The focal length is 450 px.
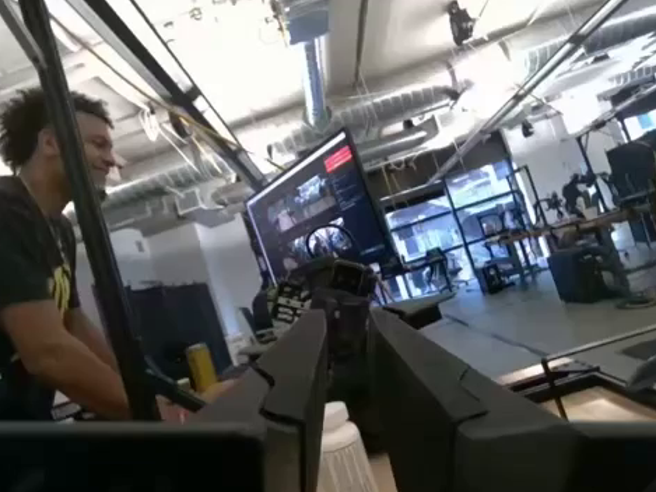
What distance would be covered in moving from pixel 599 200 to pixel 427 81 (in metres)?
2.059

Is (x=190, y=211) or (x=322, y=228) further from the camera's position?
(x=190, y=211)

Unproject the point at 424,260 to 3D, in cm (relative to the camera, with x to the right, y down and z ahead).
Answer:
(113.9, 17.7, 547.8)

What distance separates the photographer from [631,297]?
3.965 metres

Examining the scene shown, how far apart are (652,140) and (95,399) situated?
174.08 inches

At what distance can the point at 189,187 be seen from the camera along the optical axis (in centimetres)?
509.0

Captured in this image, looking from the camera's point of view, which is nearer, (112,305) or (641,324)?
(112,305)

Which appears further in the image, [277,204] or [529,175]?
[529,175]

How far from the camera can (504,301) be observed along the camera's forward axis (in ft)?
17.283

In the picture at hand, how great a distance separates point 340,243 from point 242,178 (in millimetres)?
3765

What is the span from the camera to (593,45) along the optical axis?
4.752m

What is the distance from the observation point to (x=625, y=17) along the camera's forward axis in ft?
14.782

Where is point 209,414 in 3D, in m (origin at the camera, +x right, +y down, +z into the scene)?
(-0.016, 0.022, 0.059)

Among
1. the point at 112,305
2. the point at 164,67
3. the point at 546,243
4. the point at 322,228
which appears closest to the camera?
the point at 112,305

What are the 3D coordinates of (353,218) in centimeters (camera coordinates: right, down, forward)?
(7.0, -7.8, 132.0)

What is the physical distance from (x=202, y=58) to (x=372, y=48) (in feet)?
4.933

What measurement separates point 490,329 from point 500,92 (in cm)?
260.2

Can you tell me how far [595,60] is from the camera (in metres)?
5.004

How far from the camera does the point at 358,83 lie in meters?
4.432

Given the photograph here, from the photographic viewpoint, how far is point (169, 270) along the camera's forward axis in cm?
489.2

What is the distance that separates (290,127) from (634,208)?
320.1 centimetres

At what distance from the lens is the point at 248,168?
472.1cm

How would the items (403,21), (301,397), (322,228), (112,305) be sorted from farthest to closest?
(403,21), (322,228), (112,305), (301,397)
